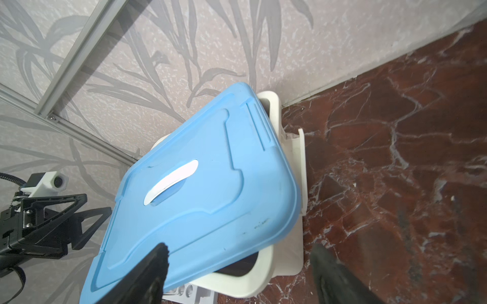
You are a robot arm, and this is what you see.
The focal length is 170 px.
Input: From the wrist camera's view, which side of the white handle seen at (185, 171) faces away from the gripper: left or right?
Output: left
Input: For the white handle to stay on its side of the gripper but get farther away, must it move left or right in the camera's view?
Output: left
